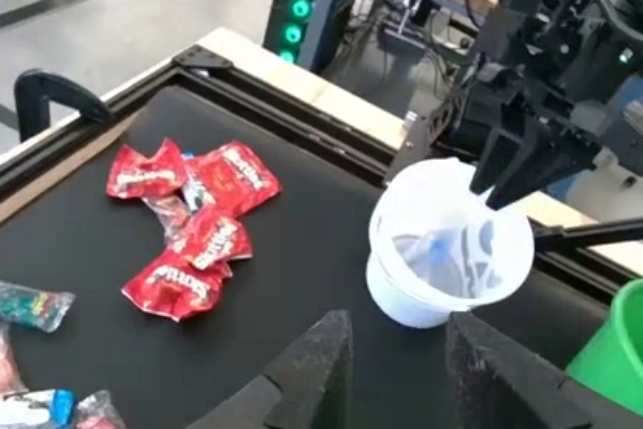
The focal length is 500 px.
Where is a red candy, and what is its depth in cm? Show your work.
Pixel: (228, 171)
Edge pixels: (198, 196), (262, 164)
Apparent size = √((262 - 198)² + (196 - 164)²) = 72 px
Actual size ≈ 8.0 cm
Depth = focal length · actual size / apparent size = 500 · 8.0 / 72 = 55.6 cm
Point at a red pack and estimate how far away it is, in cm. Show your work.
Pixel: (143, 177)
Edge pixels: (112, 171), (185, 166)
Apparent size = √((185 - 112)² + (171 - 166)²) = 73 px
Actual size ≈ 7.1 cm
Depth = focal length · actual size / apparent size = 500 · 7.1 / 73 = 48.6 cm
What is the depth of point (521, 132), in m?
0.379
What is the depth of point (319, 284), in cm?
51.3
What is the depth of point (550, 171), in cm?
36.9
